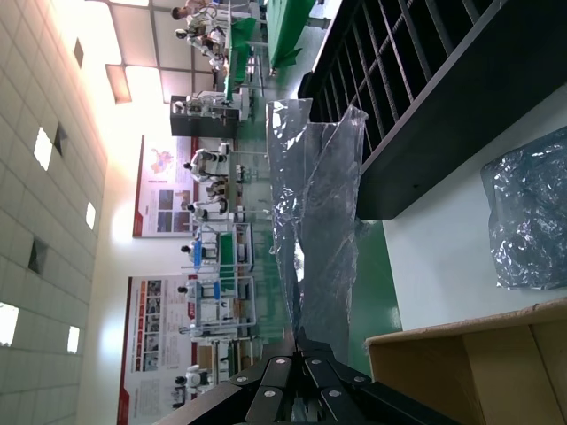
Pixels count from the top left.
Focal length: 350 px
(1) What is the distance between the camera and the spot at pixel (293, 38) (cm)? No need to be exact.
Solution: 182 centimetres.
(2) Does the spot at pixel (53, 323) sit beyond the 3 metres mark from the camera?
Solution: Yes.
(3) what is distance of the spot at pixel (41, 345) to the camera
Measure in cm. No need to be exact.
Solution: 502 centimetres.
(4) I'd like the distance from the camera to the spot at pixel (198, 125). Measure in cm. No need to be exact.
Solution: 813 centimetres.
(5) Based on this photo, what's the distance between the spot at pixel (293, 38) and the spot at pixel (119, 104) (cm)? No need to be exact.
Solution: 798 centimetres.
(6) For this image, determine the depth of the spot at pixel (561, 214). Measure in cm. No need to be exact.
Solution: 37 centimetres.
